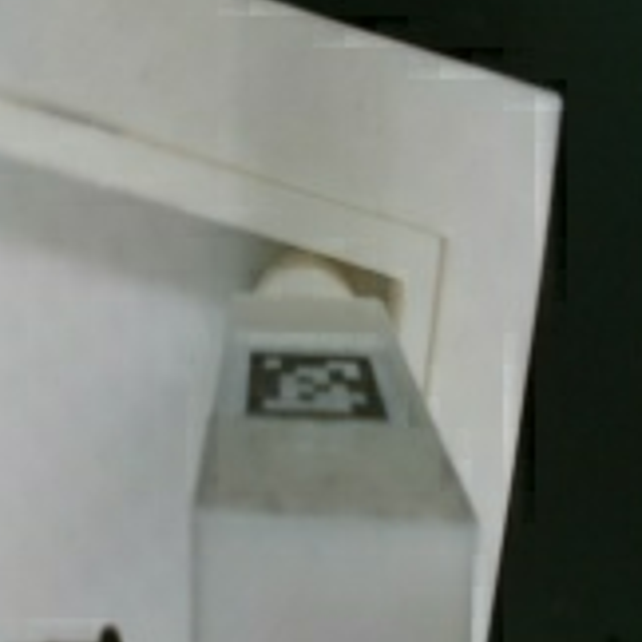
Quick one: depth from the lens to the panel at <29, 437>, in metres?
0.162 metres
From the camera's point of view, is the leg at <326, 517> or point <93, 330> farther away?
point <93, 330>
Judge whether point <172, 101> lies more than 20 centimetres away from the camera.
no
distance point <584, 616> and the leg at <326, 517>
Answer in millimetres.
130 millimetres
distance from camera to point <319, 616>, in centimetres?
6.6 centimetres
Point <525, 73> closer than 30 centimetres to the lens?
yes
